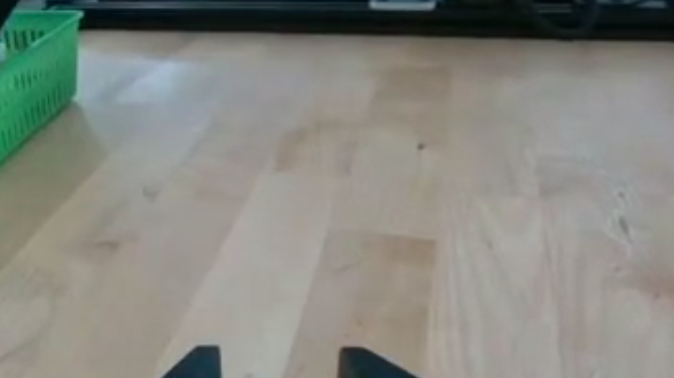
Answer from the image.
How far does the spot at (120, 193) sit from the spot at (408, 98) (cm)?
19.6 cm
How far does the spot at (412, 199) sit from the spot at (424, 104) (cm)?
11.5 cm
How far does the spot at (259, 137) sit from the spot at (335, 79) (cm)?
9.7 cm
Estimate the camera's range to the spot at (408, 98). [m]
0.444 m
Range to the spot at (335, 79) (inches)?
18.6 in
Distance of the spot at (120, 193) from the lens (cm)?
34.0 cm
